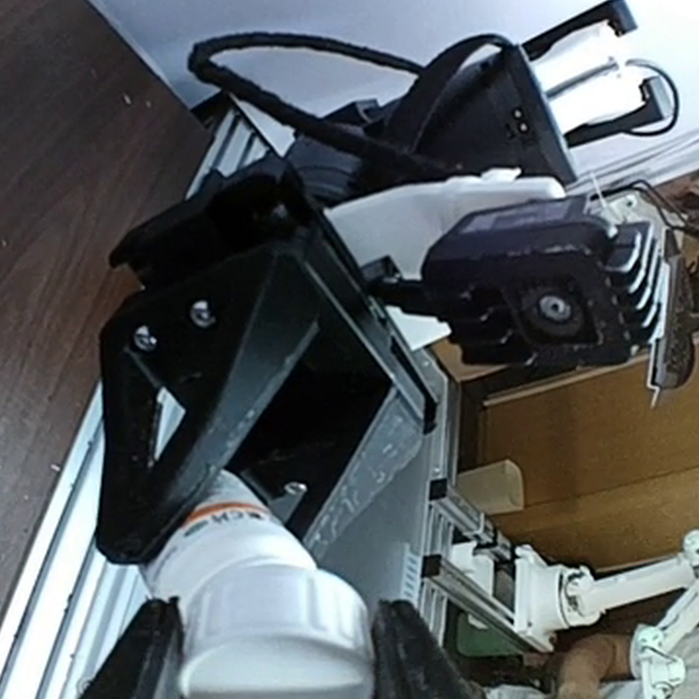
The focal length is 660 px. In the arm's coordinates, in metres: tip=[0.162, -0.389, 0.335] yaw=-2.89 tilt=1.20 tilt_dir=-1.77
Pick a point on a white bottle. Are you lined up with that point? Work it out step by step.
White bottle: pixel (276, 645)
Where the gripper would land if it went straight down: (276, 633)
Error right in the picture ≈ -0.012 m
Error up in the picture ≈ -0.002 m
Picture right, in the arm's axes = (cos(yaw), sin(yaw)) = (cos(-2.89), sin(-2.89)) = (-0.969, -0.249)
Picture up, in the arm's axes = (-sin(yaw), cos(yaw)) = (0.249, -0.969)
Move = error right × picture right + error up × picture up = -0.012 × (-0.969, -0.249) + (-0.002) × (0.249, -0.969) = (0.011, 0.005) m
Goal = tip + move = (0.162, -0.389) + (0.011, 0.005) = (0.173, -0.384) m
Distance to move = √(0.011² + 0.005²) = 0.012 m
Lined up (within 0.02 m)? 0.012 < 0.02, so yes
